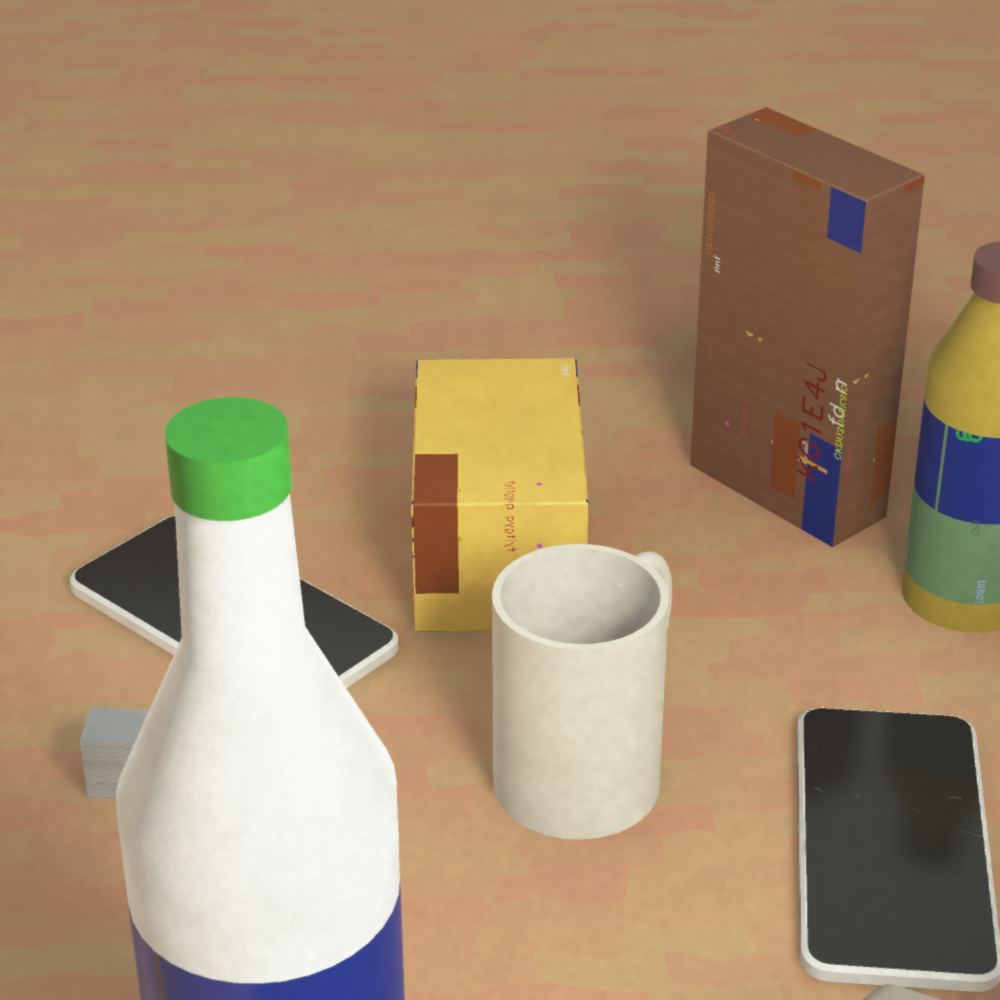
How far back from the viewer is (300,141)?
1386 mm

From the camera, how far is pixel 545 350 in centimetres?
117.7

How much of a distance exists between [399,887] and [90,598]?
391 millimetres

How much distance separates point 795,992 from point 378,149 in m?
0.713

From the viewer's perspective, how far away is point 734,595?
1.001 meters

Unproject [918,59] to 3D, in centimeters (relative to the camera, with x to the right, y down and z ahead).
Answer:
(27.4, -28.8, 148.7)

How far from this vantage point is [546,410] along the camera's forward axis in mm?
1002

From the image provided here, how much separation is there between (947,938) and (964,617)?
0.640 ft

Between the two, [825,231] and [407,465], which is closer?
[825,231]

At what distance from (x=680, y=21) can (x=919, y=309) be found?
41.0 cm

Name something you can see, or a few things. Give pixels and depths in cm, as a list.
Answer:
- bottle (254, 757): 58.0 cm

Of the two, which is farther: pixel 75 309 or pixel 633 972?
pixel 75 309

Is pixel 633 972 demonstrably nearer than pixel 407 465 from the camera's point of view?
Yes

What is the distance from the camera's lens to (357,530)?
1.043 meters

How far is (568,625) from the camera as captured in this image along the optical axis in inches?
35.11

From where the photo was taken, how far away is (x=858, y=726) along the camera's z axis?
0.914 meters

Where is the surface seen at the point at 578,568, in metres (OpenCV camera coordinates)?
(0.030, 0.026, 0.877)

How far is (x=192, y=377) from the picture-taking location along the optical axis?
115.6 cm
